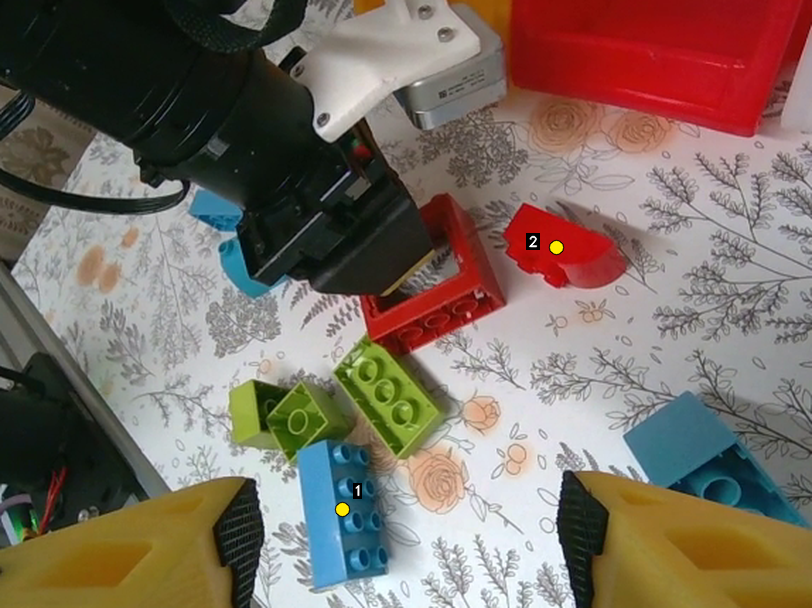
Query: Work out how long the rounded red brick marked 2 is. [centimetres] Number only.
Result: 5.6
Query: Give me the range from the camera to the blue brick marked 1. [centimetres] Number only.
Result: 25.5
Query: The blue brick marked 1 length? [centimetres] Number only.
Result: 6.3
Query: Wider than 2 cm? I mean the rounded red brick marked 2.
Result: yes
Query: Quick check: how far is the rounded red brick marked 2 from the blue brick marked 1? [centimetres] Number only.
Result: 15.4
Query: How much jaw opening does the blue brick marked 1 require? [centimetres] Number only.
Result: 3.6
